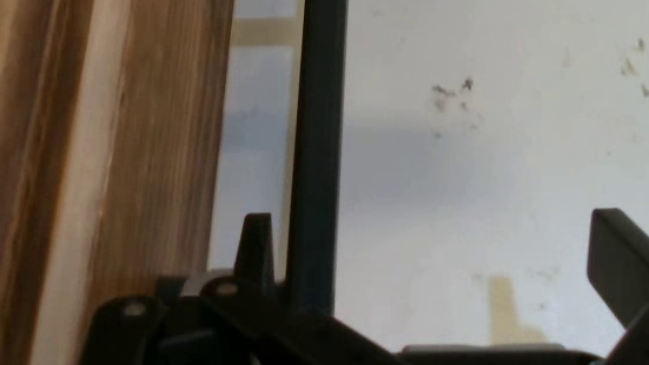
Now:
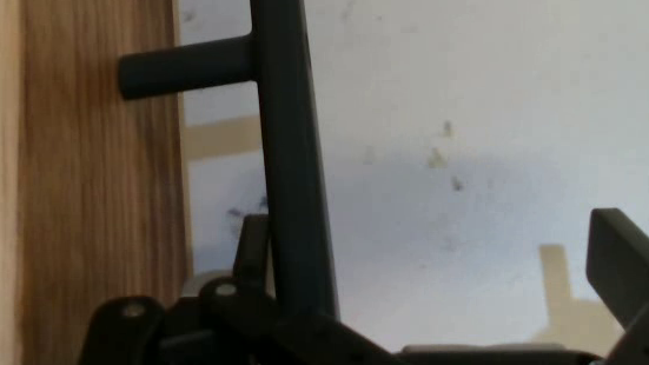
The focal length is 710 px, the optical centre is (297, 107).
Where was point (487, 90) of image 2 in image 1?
out of view
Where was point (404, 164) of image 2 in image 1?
[597, 68]
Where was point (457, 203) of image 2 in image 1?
[643, 105]
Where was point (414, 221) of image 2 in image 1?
[601, 115]
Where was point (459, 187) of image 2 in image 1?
[646, 93]
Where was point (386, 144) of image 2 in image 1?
[583, 50]
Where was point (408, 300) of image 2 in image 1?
[590, 177]
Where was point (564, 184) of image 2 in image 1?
out of view
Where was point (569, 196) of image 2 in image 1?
out of view
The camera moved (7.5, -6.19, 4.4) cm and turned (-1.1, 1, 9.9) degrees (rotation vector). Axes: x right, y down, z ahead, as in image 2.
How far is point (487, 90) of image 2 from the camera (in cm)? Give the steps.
In image 1: out of view, so can't triangulate
Estimated depth: about 25.3 cm
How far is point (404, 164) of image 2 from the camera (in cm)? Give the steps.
In image 1: (597, 68)
Lens distortion: small
With the camera's turn undone = (597, 68) rotated by (1.1, -1, -9.9) degrees = (571, 5)
Shift in x = 571 - 404 = 167 px
Pixels from centre = 571 - 297 = 274 px
Depth = (focal length * move right - pixels from centre * move ahead) / shift = (710 * 7.5 - 274 * 4.4) / 167 = (5325 - 1205.6) / 167 = 4119.4 / 167 = 24.7 cm
